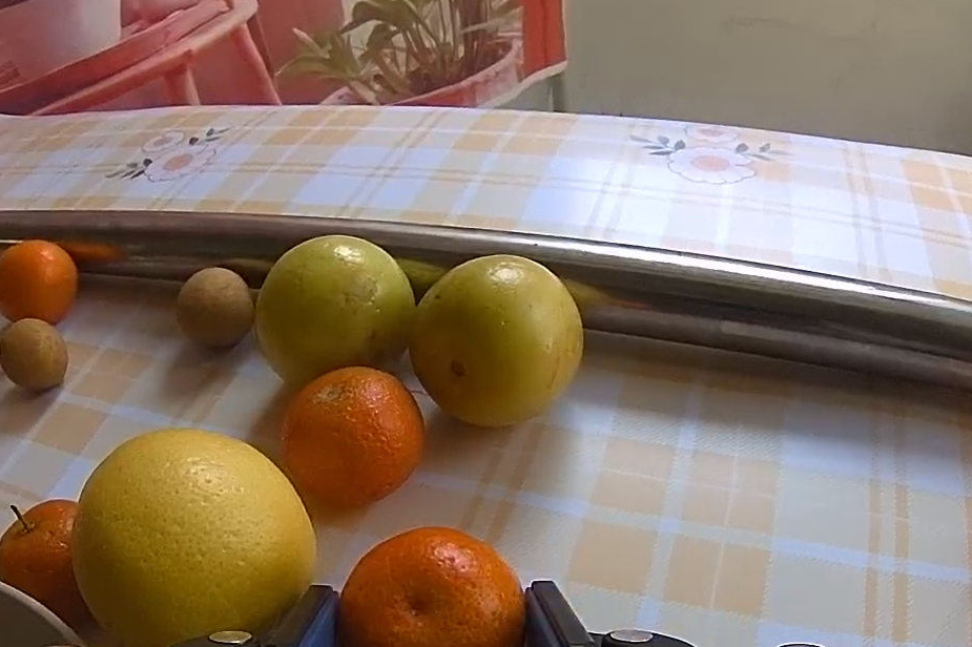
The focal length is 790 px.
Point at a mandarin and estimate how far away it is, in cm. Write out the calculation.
Location: (353, 435)
Edges: (322, 376), (382, 497)
Size in the image = √((382 − 322)² + (497 − 376)²) = 135 px
Real size ≈ 3.5 cm
Depth = focal length × real size ÷ size in the image = 790 × 3.5 ÷ 135 = 20.5 cm
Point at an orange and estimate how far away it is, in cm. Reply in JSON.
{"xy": [429, 610], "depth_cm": 12.2}
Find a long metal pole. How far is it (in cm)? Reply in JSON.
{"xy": [645, 293], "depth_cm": 22.3}
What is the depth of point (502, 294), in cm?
19.8
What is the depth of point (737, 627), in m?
0.169
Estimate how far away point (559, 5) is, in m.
1.054
